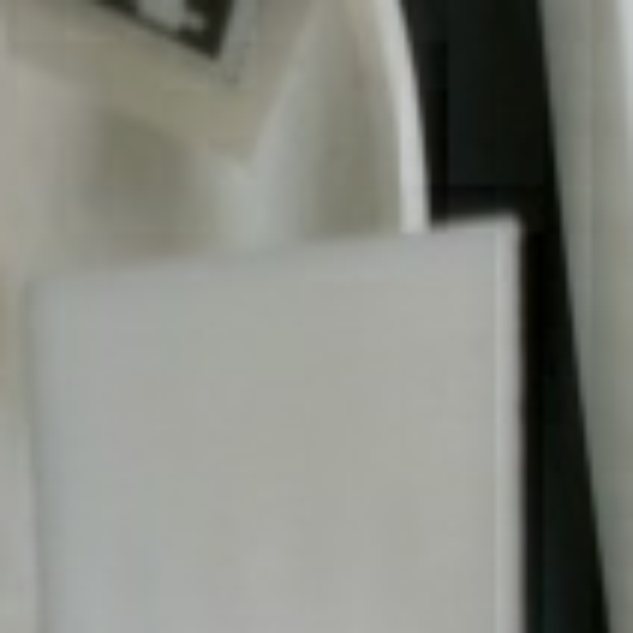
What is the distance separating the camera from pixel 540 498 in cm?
17.7

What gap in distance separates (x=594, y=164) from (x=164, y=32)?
7.9cm

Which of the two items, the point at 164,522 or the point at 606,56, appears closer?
the point at 164,522

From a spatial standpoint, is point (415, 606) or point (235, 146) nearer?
point (415, 606)

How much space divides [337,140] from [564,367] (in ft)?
0.167

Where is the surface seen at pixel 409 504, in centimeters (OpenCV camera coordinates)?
(1.0, 1.1, 10.3)

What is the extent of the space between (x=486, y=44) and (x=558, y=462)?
4.5cm

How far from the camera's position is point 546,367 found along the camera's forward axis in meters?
0.176

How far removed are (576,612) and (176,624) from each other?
0.332ft

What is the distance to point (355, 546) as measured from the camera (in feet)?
0.338

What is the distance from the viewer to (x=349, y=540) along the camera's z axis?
0.103m

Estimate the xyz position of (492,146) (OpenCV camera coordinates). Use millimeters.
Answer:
(31, -17, 172)

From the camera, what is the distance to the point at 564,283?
175mm

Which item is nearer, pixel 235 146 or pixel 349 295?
pixel 349 295

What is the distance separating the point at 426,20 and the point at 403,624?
81 millimetres

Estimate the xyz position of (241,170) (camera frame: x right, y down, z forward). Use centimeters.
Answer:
(-1.2, -1.4, 15.5)

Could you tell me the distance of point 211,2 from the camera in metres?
0.100

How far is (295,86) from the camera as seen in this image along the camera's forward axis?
0.154 m

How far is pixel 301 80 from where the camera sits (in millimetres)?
154

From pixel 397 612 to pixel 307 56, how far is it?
0.065 metres

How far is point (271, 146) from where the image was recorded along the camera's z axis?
0.155m
